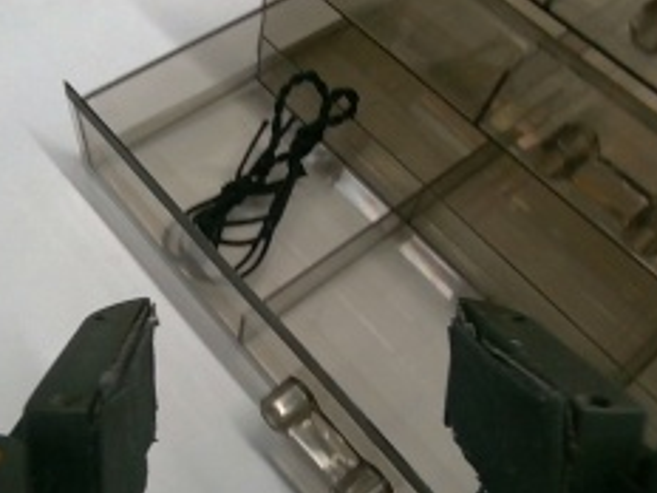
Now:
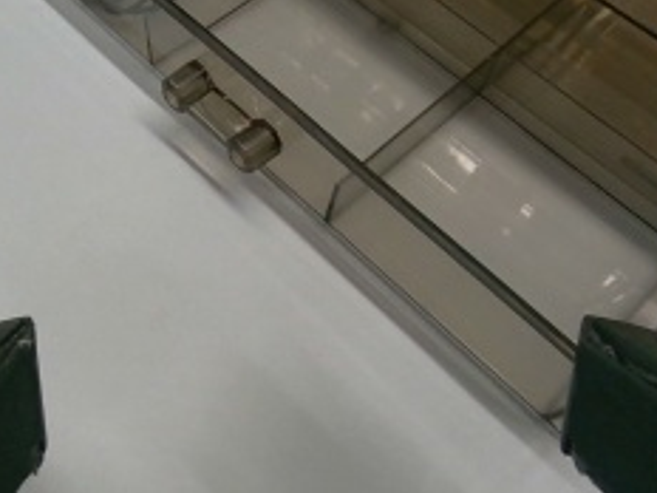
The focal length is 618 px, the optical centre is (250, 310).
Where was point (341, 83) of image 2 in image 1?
[443, 373]
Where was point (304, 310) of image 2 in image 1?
out of view
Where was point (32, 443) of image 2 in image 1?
on the gripper
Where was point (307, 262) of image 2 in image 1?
out of view
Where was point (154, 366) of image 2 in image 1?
out of view
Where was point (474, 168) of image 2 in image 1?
out of view
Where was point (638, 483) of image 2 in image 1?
on the gripper
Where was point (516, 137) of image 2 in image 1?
hidden
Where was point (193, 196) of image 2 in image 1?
out of view
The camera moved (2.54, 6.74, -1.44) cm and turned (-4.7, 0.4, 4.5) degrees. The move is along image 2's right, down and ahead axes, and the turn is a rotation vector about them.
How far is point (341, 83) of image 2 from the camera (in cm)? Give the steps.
Match in image 1: (443, 373)
Lens distortion: small
With the camera's turn undone = (443, 373) rotated by (4.7, -0.4, -4.5) degrees = (440, 307)
Parallax in y = 307 - 83 = 224 px
Pixels from centre = 307 - 310 = -3 px
Depth = (focal length × move down - pixels from centre × move ahead) / parallax = (618 × 6.74 - (-3) × (-1.44)) / 224 = (4165.32 - 4.32) / 224 = 4161 / 224 = 18.6 cm
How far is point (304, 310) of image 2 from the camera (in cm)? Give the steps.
Match in image 1: out of view, so can't triangulate
Depth ≈ 15.4 cm
